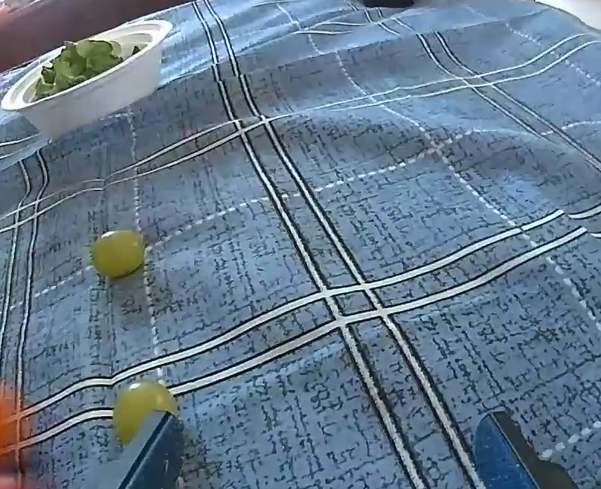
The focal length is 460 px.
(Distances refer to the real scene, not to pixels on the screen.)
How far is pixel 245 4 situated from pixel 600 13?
3.57 meters

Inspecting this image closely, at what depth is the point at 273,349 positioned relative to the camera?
157 millimetres

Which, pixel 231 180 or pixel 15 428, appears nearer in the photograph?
pixel 15 428

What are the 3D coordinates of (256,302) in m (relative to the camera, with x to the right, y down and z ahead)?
(-0.017, 0.022, 0.173)

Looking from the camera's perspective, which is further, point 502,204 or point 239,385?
point 502,204

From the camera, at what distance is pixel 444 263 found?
0.570 ft

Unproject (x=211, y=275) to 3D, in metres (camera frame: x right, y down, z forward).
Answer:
(-0.037, 0.012, 0.188)

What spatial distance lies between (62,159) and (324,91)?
0.617 ft

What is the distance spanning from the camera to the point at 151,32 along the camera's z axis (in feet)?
1.12

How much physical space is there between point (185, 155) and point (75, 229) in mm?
77

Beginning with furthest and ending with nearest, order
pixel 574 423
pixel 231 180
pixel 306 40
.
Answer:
pixel 306 40
pixel 231 180
pixel 574 423

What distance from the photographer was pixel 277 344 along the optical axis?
0.16 metres

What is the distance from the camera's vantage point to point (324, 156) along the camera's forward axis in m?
0.24

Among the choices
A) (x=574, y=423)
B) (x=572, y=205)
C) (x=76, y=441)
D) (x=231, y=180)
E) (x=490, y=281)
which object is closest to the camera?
(x=574, y=423)

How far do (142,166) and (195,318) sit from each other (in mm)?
131

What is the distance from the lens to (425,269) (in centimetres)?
17.3

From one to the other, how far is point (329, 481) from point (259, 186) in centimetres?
14.8

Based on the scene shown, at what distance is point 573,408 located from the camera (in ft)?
0.40

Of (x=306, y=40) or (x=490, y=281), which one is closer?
(x=490, y=281)

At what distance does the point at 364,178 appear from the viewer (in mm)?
221

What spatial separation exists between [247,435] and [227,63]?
0.29m

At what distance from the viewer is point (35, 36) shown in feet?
2.38

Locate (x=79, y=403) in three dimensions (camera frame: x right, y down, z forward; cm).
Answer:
(-8.5, 5.8, 15.2)
